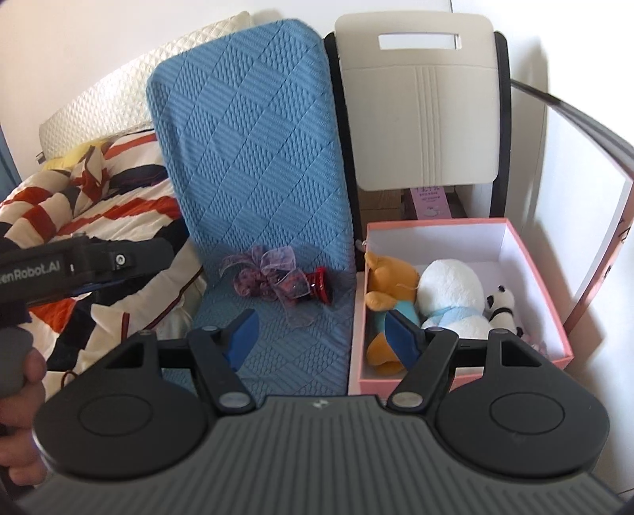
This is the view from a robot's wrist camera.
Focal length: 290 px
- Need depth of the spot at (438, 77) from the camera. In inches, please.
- It's about 15.7 in away.
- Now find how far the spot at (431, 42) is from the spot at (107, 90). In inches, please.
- It's about 56.1 in.
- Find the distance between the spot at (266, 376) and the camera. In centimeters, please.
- 48.7 cm, roughly.
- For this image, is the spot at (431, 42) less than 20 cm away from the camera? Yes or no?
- No.
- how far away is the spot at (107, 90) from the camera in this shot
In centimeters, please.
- About 94.4 cm from the camera.
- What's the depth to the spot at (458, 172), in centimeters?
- Its depth is about 49.6 cm.
